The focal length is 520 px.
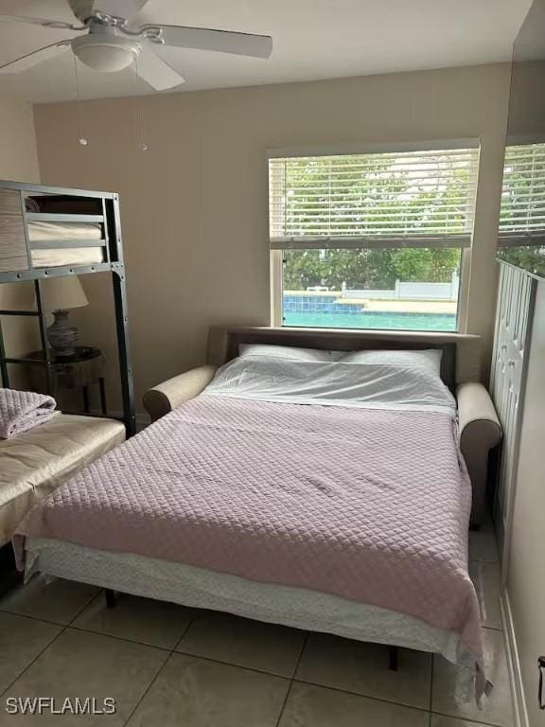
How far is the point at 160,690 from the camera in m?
1.75

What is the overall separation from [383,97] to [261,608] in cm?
288

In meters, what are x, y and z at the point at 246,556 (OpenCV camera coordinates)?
(-0.09, 0.66, 1.75)

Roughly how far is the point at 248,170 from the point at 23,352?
2.11 metres

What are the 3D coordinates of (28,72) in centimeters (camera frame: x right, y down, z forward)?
(-140, -167, 295)

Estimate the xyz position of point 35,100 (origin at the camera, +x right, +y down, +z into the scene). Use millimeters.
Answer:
(-1671, -1851, 3633)

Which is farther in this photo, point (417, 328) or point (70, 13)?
point (417, 328)

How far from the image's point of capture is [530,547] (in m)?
1.67

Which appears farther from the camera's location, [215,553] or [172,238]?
[172,238]

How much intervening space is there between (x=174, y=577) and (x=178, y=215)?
8.47 ft

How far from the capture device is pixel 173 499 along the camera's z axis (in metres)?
1.95

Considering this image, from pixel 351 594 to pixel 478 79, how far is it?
286 cm

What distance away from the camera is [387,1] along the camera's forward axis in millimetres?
2098

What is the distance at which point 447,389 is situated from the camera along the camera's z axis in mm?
3043

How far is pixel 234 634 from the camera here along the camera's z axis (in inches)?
78.1

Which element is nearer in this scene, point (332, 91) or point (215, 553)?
point (215, 553)

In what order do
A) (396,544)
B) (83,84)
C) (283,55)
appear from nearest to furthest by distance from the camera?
(396,544), (283,55), (83,84)

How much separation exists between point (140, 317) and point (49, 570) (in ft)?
7.24

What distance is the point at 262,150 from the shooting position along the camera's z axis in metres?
3.40

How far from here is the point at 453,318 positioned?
11.1ft

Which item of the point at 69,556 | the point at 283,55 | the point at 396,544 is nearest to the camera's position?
the point at 396,544

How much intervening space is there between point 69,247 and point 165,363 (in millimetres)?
1551

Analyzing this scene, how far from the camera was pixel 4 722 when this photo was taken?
1638 millimetres
